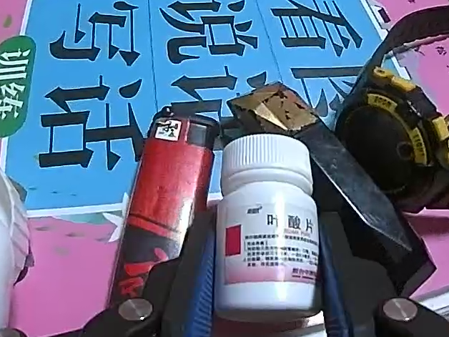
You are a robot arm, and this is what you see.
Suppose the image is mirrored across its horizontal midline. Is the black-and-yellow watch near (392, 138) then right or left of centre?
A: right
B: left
A
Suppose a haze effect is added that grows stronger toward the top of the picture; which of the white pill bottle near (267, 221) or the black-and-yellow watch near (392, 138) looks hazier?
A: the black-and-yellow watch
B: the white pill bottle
A
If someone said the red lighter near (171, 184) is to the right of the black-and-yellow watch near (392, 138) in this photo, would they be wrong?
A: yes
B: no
A
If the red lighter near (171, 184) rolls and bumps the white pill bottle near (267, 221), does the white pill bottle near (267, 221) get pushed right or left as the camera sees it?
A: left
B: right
B
